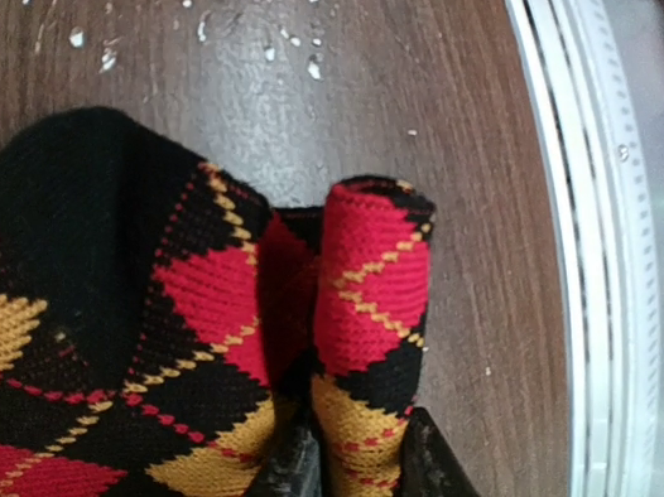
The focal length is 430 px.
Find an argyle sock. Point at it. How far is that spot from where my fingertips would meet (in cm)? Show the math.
Where the fingertips would meet: pixel (360, 427), depth ≈ 9.3 cm
Argyle sock: pixel (374, 273), depth ≈ 6.8 cm
Forward = object depth − fingertip depth = 6.8 − 9.3 = -2.5 cm
Right of the fingertips ≈ 0.2 cm
Down from the fingertips ≈ -4.2 cm
Distance = √(forward² + right² + down²) = √((-2.5)² + 0.2² + (-4.2)²) = 4.9 cm
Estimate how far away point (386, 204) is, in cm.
6.8
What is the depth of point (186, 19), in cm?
9.1
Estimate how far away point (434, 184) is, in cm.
13.0
